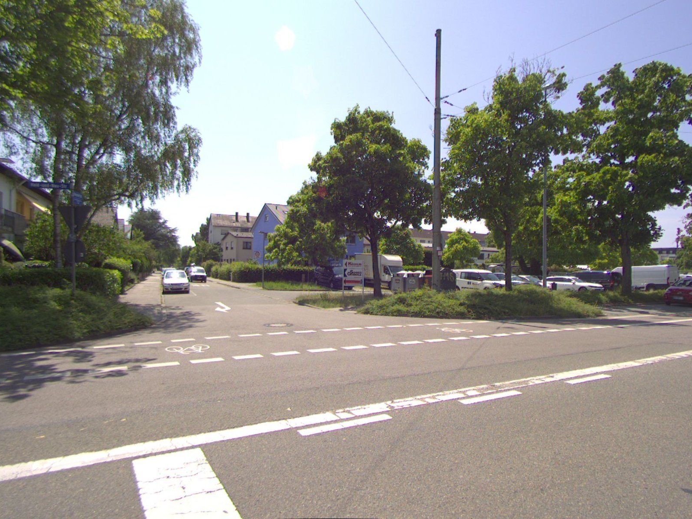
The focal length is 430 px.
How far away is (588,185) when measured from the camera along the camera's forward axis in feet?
81.4

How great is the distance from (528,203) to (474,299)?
44.0 feet

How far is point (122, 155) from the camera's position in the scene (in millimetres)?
15578

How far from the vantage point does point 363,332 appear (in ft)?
31.5

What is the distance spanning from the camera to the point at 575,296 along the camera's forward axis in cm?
1793

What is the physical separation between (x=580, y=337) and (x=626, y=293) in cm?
1753

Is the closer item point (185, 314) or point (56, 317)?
point (56, 317)

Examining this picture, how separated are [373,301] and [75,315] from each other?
32.1 ft

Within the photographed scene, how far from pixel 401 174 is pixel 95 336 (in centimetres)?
1686

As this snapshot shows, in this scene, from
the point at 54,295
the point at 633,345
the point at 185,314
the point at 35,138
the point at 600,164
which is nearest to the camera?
the point at 633,345

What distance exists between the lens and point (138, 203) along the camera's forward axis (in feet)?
61.8

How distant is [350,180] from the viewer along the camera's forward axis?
64.8ft

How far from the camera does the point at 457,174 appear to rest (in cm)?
1668

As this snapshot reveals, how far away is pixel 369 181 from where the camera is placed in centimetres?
2342

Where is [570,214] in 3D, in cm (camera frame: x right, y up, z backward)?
(1323, 255, -2556)

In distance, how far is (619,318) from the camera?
1442 cm

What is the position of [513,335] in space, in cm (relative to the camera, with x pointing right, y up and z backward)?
(374, -164, -964)

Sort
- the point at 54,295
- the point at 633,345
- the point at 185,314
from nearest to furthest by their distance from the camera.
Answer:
the point at 633,345 → the point at 54,295 → the point at 185,314

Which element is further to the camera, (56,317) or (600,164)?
(600,164)

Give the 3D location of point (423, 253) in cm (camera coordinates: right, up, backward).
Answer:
(1025, 81, -5720)

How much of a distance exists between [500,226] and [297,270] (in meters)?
29.7

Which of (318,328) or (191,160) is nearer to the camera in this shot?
(318,328)

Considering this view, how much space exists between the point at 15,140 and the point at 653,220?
2953cm
